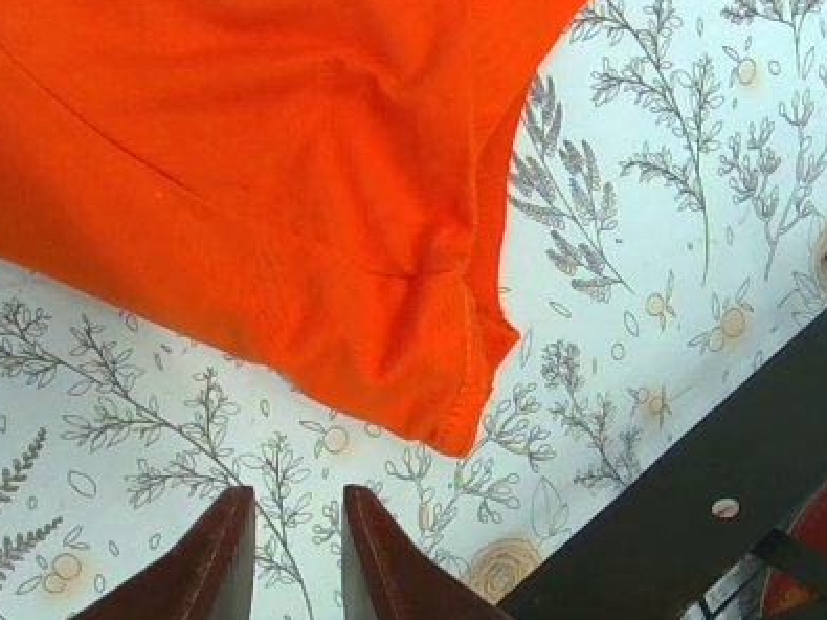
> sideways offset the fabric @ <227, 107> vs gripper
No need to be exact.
0.02 metres to the left
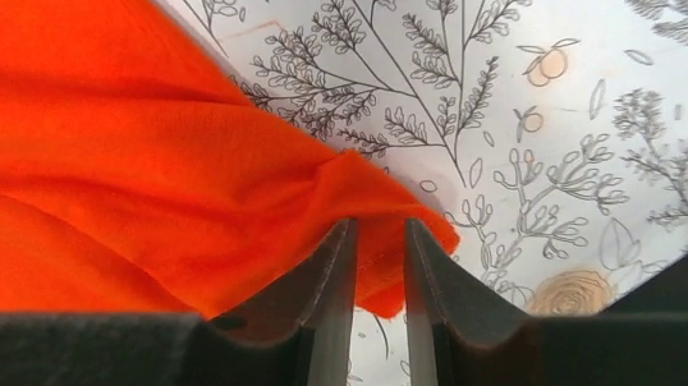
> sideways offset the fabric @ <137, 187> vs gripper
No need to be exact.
0.07 metres to the left
